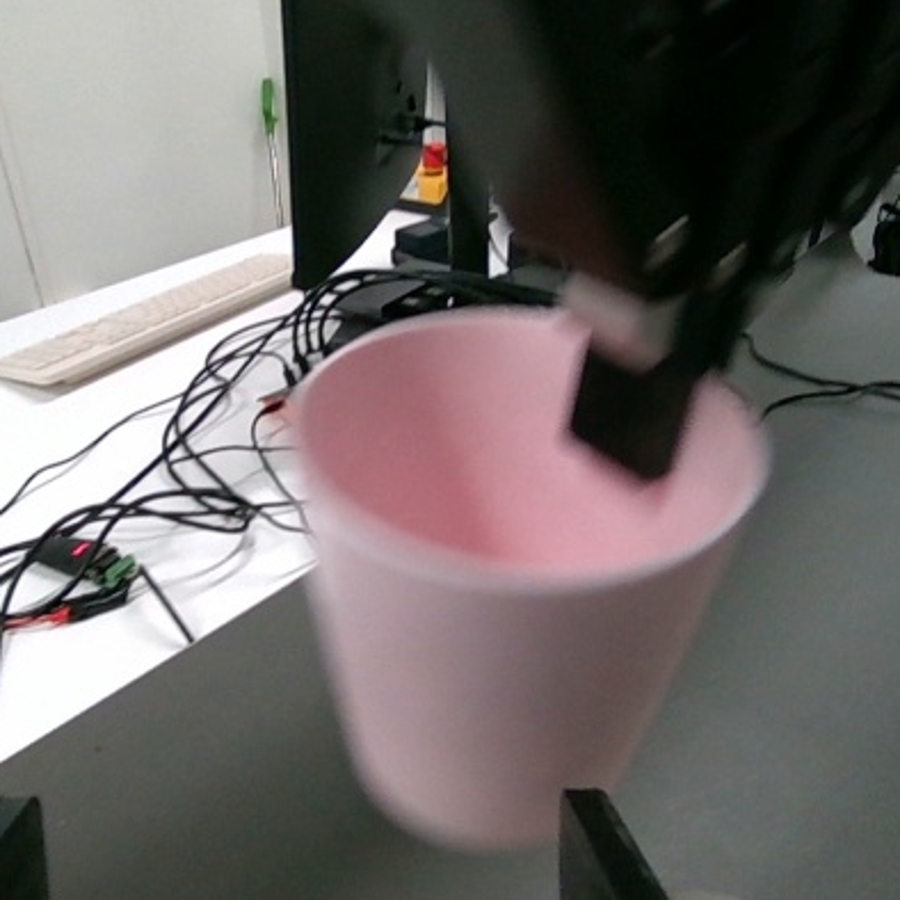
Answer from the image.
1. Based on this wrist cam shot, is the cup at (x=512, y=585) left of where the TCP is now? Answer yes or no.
no
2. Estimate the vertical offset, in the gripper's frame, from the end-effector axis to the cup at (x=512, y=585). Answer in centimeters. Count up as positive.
4.9
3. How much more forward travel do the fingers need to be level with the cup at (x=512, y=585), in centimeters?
0.6
